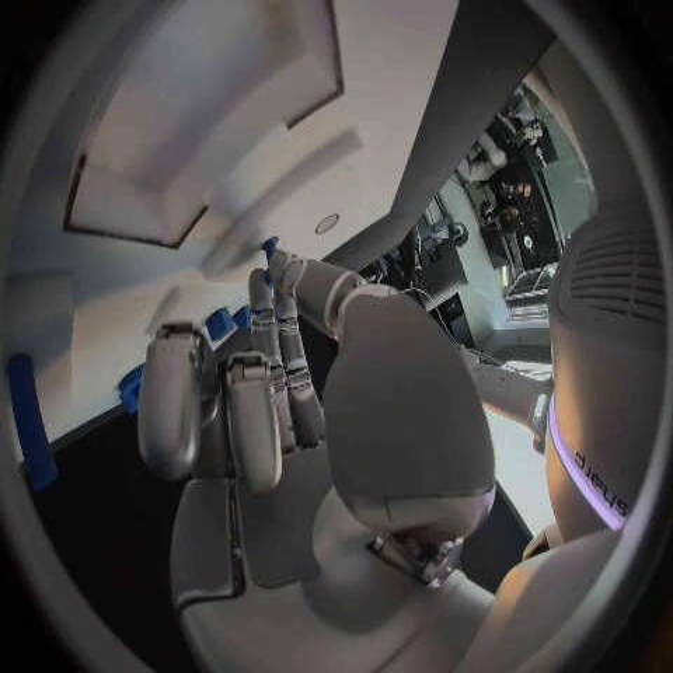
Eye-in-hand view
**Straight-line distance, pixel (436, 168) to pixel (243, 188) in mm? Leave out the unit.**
225

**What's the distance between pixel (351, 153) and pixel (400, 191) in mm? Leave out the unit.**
125

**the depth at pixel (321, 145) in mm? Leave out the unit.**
72

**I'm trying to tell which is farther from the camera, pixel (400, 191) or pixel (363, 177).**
pixel (400, 191)

